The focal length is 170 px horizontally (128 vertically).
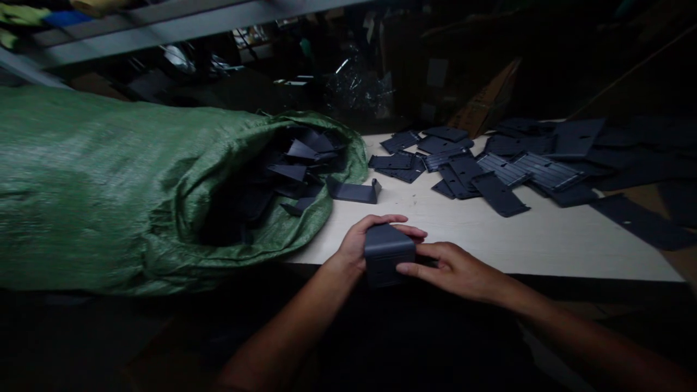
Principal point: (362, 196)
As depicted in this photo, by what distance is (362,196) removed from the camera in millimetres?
492

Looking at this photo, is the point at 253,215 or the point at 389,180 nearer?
the point at 253,215

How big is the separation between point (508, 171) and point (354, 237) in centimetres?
46.5

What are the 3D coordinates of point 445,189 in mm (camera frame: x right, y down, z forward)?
(224, -24, 467)

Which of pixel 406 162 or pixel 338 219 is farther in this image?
pixel 406 162

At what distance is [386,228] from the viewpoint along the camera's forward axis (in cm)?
28.4

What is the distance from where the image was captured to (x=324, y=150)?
0.51m

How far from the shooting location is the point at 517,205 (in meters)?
0.41

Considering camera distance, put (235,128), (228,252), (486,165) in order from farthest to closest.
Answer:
1. (486,165)
2. (235,128)
3. (228,252)

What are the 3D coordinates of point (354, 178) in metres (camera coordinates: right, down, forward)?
(-0.025, -0.075, 0.547)

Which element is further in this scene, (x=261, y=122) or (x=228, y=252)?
(x=261, y=122)

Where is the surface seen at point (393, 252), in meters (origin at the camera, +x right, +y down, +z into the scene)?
(0.045, 0.106, 0.249)

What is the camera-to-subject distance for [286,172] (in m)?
0.43

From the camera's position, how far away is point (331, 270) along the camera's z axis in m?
0.26

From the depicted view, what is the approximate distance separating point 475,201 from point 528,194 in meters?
0.12

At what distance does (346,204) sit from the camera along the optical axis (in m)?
0.49

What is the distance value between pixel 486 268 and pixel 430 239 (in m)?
0.16

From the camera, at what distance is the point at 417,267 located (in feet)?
0.81

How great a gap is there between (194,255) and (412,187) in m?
0.50

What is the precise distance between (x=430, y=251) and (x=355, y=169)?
41.0cm

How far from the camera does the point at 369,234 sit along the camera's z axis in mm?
269

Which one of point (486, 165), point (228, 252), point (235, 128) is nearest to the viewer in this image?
point (228, 252)

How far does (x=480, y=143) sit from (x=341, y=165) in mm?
484
